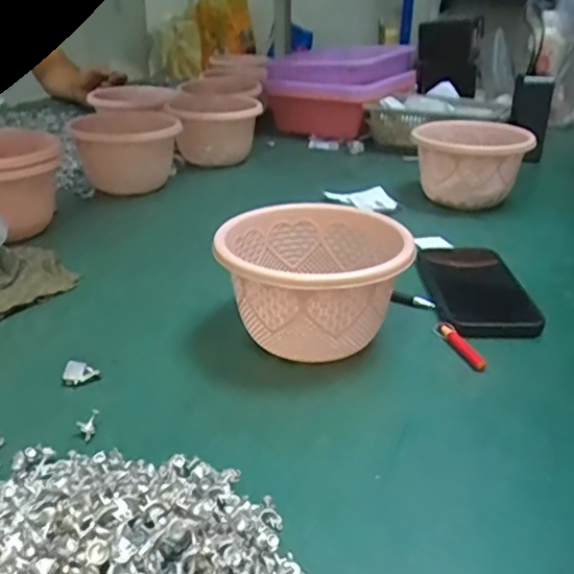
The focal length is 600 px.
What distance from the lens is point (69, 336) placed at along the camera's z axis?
490 mm

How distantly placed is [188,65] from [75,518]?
236.9 cm

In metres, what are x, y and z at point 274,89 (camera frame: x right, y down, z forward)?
(-0.021, -0.346, 1.053)

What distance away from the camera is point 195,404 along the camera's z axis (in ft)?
1.37

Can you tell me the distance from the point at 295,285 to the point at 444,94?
31.51 inches

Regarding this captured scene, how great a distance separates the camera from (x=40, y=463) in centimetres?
35.2

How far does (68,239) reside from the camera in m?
0.67

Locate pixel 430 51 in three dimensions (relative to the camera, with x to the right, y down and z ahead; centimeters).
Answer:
(25.7, -42.2, 107.9)

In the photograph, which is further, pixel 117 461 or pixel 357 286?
pixel 357 286

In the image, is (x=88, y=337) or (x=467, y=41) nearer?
(x=88, y=337)

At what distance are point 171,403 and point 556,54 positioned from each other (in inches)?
36.82

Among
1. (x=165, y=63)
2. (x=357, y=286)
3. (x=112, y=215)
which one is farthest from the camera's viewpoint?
(x=165, y=63)

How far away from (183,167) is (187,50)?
65.43 inches

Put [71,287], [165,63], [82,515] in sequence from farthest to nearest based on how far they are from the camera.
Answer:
[165,63] > [71,287] > [82,515]

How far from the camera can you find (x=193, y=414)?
40.9 centimetres

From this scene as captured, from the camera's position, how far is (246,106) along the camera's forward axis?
2.951 ft

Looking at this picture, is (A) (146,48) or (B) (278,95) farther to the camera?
(A) (146,48)

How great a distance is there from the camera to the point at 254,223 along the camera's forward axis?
0.50 meters

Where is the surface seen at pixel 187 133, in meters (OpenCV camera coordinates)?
(-0.146, -0.226, 0.883)

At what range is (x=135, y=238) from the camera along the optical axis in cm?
66.8

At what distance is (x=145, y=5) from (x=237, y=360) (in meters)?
2.32

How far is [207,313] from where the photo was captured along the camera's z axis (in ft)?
1.64

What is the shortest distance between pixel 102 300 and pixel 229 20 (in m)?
2.05
